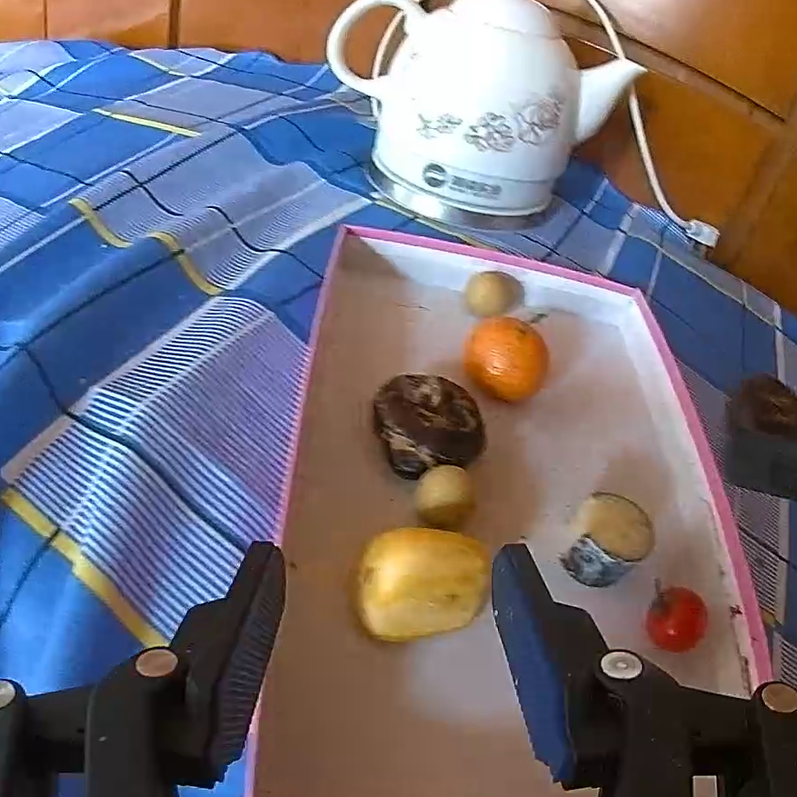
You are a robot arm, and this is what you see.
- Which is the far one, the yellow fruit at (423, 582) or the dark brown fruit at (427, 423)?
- The dark brown fruit.
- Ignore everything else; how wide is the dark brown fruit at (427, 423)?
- 4.5 cm.
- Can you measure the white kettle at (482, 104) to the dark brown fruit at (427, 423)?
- 23.9 cm.
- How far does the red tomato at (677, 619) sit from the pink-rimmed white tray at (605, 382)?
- 15.1 cm.
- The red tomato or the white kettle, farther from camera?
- The white kettle.
